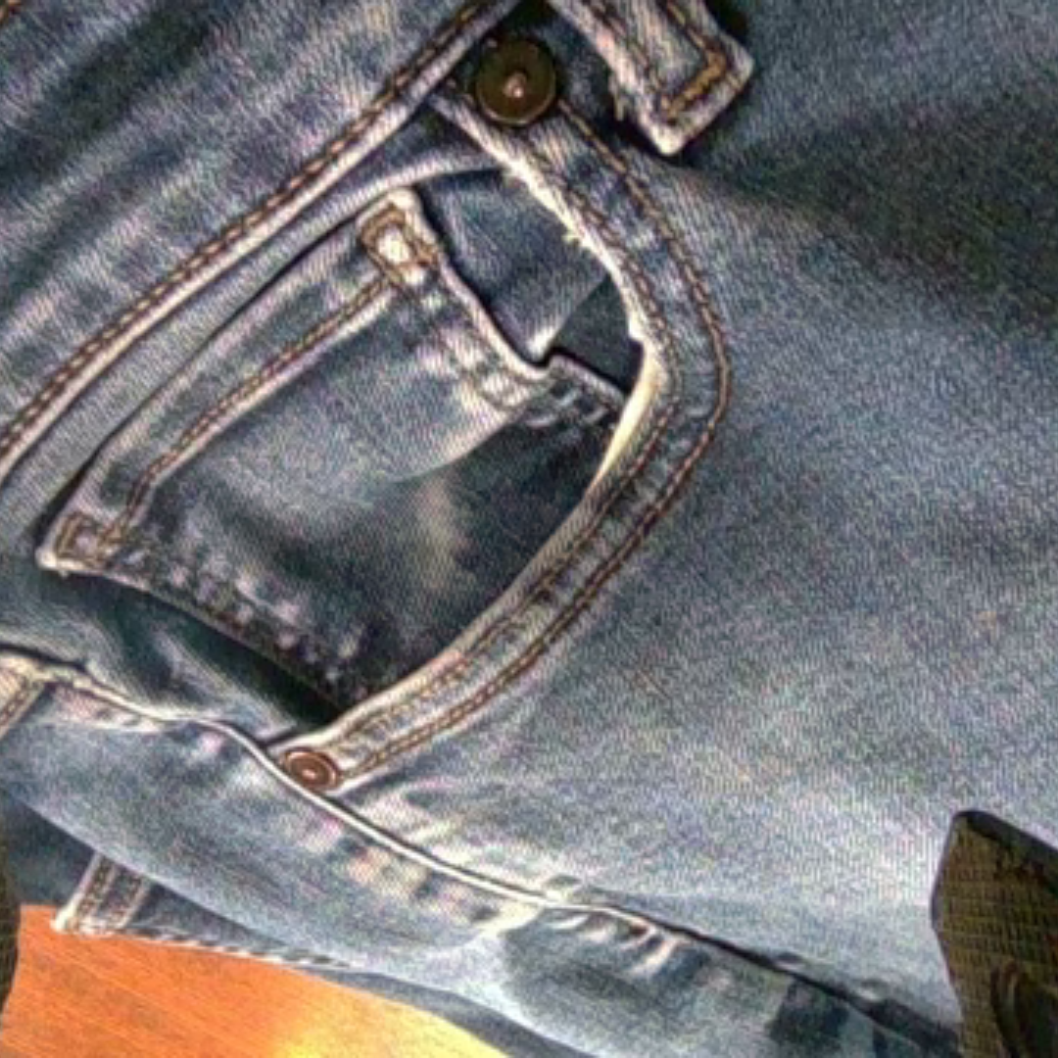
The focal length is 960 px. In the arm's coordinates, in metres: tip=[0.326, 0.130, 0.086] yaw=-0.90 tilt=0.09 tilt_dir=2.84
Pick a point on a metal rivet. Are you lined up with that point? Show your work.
Metal rivet: at (515, 77)
Spot straight below the gripper: (519, 457)
Offset right in the image ≈ -0.002 m
Offset up in the image ≈ 0.065 m
Image right, in the arm's axes = (cos(yaw), sin(yaw)) = (cos(-0.90), sin(-0.90)) = (0.622, -0.783)
Image up, in the arm's axes = (-sin(yaw), cos(yaw)) = (0.783, 0.622)
Move = offset right × image right + offset up × image up = -0.002 × (0.622, -0.783) + 0.065 × (0.783, 0.622) = (0.050, 0.042) m
Target = tip + move = (0.326, 0.130) + (0.050, 0.042) = (0.376, 0.172) m
Distance to move = √(0.050² + 0.042²) = 0.065 m
Lined up (within 0.02 m)? 0.065 ≥ 0.02, so no
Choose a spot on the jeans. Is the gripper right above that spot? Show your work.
Jeans: at (392, 504)
Spot straight below the gripper: (519, 457)
Offset right in the image ≈ -0.025 m
Offset up in the image ≈ -0.012 m
Image right, in the arm's axes = (cos(yaw), sin(yaw)) = (cos(-0.90), sin(-0.90)) = (0.622, -0.783)
Image up, in the arm's axes = (-sin(yaw), cos(yaw)) = (0.783, 0.622)
Move = offset right × image right + offset up × image up = -0.025 × (0.622, -0.783) + (-0.012) × (0.783, 0.622) = (-0.025, 0.012) m
Target = tip + move = (0.326, 0.130) + (-0.025, 0.012) = (0.301, 0.142) m
Distance to move = √((-0.025)² + 0.012²) = 0.028 m
Lined up (within 0.02 m)? 0.028 ≥ 0.02, so no
